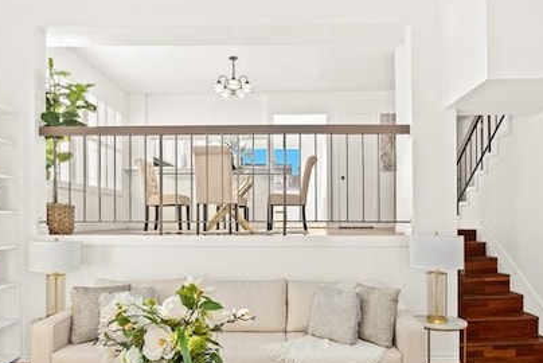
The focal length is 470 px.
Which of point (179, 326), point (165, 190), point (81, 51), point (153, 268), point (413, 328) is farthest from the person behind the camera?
point (165, 190)

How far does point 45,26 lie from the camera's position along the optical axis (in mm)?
4855

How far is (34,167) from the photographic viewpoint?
468 centimetres

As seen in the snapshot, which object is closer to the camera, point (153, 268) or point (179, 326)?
point (179, 326)

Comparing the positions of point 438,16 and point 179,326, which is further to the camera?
point 438,16

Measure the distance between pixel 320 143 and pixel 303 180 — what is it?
3.91 meters

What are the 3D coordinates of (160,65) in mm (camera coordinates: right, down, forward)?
(-1740, -1812, 7644)

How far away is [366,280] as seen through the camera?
4.34m

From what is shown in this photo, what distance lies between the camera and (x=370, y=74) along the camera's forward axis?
26.5ft

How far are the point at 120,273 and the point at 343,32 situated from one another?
323 cm

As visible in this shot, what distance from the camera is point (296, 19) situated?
187 inches

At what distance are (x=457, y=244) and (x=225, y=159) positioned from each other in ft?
8.74

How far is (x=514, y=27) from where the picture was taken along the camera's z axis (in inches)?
144

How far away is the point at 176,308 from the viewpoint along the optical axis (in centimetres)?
210

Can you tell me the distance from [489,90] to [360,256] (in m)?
1.80

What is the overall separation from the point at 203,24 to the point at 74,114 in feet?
5.19

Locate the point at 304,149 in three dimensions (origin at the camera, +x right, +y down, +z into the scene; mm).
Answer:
(672, -625, 9662)

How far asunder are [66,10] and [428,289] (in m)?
4.43

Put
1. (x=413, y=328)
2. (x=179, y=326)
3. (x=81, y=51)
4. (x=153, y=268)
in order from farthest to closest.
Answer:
(x=81, y=51), (x=153, y=268), (x=413, y=328), (x=179, y=326)

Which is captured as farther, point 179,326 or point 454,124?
point 454,124

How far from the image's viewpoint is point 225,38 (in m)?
5.05

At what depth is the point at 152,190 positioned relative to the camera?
627 cm

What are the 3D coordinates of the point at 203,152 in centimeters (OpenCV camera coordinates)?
(-75, -31, 530)
